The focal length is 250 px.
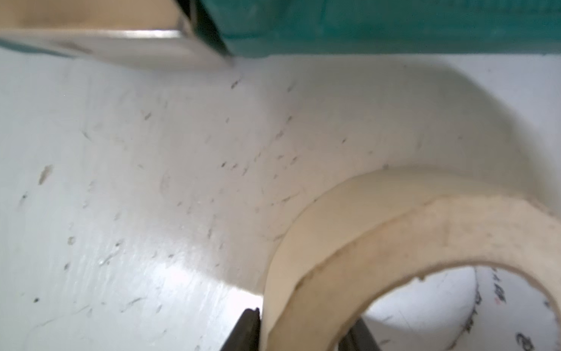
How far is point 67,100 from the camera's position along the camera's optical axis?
0.090 m

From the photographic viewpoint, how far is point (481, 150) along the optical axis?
0.306 feet

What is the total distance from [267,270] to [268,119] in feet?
0.186

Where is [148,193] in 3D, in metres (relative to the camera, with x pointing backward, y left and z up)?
(-0.097, 0.048, -0.006)

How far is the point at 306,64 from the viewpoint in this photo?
8.8cm

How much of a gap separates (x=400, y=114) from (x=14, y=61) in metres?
0.129

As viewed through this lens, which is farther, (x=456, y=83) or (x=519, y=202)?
(x=456, y=83)

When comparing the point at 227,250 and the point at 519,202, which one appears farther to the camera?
the point at 227,250

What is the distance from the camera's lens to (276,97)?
0.296ft

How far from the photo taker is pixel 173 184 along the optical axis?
0.317ft

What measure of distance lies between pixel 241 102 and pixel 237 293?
7.2 centimetres

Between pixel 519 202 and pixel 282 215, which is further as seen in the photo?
pixel 282 215

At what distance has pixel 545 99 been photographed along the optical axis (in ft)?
0.292

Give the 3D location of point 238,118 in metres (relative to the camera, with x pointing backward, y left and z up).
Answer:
(-0.092, 0.014, 0.019)

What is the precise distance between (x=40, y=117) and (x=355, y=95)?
0.351ft

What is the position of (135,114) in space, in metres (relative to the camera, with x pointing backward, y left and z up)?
(-0.091, 0.049, 0.019)

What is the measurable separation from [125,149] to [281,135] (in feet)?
0.179

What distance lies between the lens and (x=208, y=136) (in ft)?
0.305

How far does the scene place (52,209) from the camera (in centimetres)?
9.8

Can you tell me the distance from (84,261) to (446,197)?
12.7 centimetres

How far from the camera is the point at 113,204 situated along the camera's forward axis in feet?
0.321
